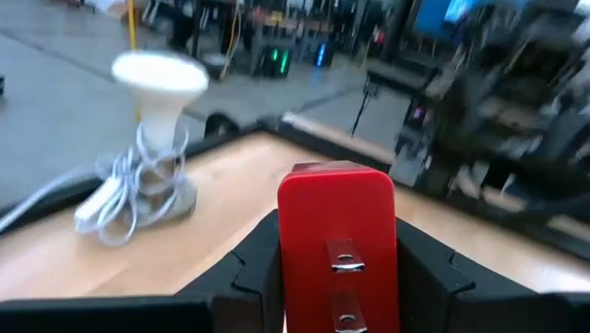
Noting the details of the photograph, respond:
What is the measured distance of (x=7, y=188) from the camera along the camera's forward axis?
160.5cm

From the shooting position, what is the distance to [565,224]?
0.598 metres

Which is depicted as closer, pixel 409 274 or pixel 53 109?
pixel 409 274

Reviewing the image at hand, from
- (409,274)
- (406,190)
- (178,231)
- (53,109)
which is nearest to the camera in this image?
(409,274)

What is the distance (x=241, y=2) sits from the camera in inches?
168.35

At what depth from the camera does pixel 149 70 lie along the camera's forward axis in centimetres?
32.4

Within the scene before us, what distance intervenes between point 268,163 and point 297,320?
19.90 inches

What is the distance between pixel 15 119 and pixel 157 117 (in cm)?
253.3

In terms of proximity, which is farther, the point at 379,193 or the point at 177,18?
the point at 177,18

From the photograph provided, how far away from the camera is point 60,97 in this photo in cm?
265.7

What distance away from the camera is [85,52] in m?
3.877

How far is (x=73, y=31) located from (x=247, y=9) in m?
2.450

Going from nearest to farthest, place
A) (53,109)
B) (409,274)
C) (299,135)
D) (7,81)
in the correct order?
(409,274), (299,135), (53,109), (7,81)

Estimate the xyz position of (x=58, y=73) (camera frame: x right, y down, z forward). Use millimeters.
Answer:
(-2211, -866, 3097)

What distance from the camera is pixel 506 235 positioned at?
0.543 meters

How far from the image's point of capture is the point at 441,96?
360mm

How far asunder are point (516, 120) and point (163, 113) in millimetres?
361

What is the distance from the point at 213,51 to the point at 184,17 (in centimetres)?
53.3

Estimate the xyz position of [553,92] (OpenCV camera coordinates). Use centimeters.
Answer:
(25.4, -7.3, 32.1)

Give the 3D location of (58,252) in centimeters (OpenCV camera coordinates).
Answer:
(-22.2, 8.0, 31.3)

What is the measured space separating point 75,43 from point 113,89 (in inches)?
63.99

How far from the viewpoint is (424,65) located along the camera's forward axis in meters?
1.004

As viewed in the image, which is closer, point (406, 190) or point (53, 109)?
point (406, 190)
